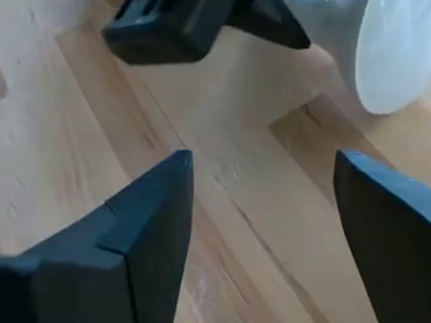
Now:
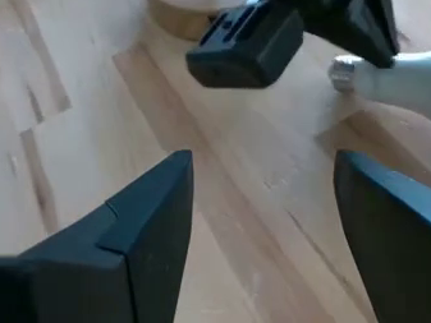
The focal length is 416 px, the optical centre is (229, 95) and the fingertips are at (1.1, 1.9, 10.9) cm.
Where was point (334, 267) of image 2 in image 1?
[283, 266]
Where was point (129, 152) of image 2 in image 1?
[71, 146]
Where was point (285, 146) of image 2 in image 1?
[237, 137]
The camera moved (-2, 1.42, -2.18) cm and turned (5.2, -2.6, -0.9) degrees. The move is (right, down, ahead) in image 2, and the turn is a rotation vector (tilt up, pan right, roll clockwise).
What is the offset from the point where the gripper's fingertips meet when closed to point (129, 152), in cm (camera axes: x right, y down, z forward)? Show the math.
In image 1: (71, 146)
Lens distortion: small
Corrected for the turn = (71, 146) rotated by (-5.2, 2.6, 0.9) degrees = (89, 181)
Shift in x = 89 - 129 = -40 px
Pixels from centre = 89 - 229 = -140 px
Depth = (focal length * move right - pixels from centre * move ahead) / shift = (416 * (-2) - (-140) * (-2.18)) / (-40) = (-832 - 305.2) / (-40) = -1137.2 / (-40) = 28.4 cm
Right of the camera = (x - centre x) * depth / focal length = (129 - 229) * 28.4 / 416 = -6.8 cm
Down from the camera = (y - centre y) * depth / focal length = (152 - 95) * 28.4 / 416 = 3.9 cm
Offset = (right, down, depth) - fingertips = (-6.8, 3.9, 28.4) - (1.1, 1.9, 10.9) = (-7.9, 2.0, 17.5) cm
Between the fingers? no
